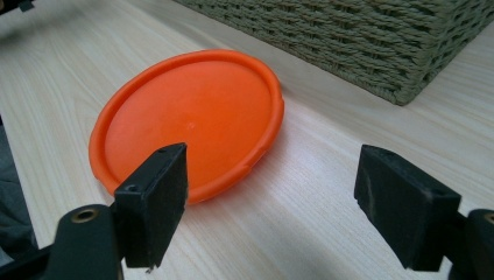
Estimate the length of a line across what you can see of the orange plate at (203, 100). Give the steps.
Physical span ≈ 14.2 cm
Opposite edges: (96, 174), (277, 84)
Apparent span = √((277 − 96)² + (174 − 84)²) = 202 px
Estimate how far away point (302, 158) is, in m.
0.175
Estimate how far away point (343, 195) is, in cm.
15.5
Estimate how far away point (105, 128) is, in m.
0.201
